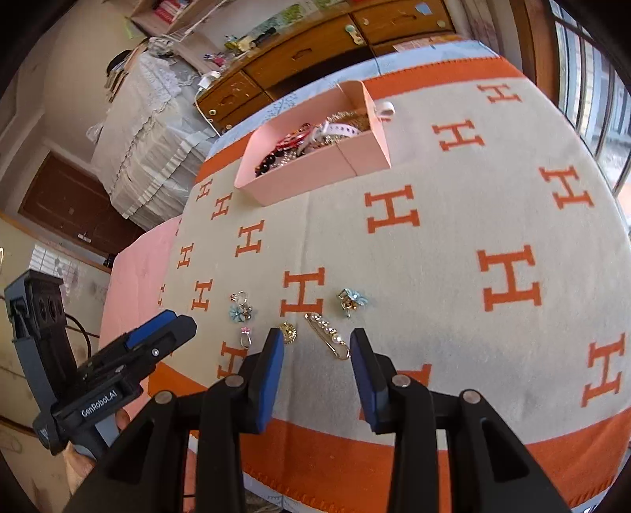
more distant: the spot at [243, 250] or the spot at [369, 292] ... the spot at [243, 250]
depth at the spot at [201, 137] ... 105 centimetres
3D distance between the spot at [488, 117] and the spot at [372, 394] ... 28 centimetres
